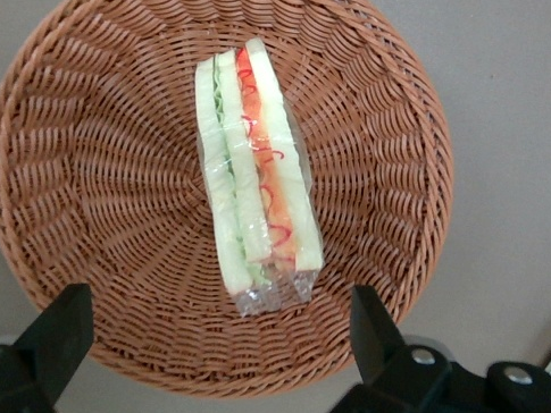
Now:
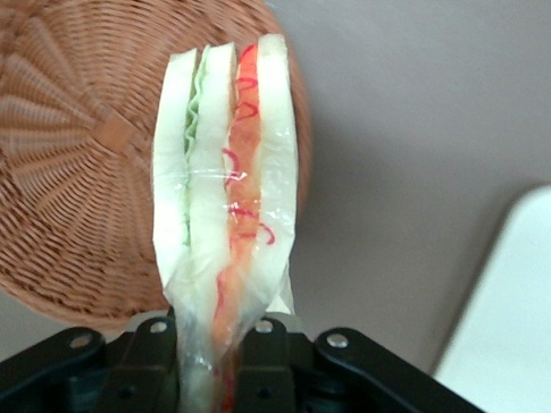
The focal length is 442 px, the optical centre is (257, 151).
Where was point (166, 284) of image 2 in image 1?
moved
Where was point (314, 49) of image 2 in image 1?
hidden
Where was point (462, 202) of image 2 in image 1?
[545, 289]
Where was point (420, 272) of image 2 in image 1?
[491, 350]
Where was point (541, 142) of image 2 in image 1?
out of view
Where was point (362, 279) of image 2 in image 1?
hidden
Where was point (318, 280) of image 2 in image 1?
hidden
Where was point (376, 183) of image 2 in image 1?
[467, 260]
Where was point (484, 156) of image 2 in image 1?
out of view
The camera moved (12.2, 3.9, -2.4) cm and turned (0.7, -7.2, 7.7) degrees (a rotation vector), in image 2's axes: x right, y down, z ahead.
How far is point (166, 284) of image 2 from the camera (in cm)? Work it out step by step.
In image 1: it moved, so can't triangulate
Depth ≈ 13.4 cm
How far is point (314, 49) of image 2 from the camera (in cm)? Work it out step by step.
In image 1: hidden, so can't triangulate
Depth ≈ 32.3 cm
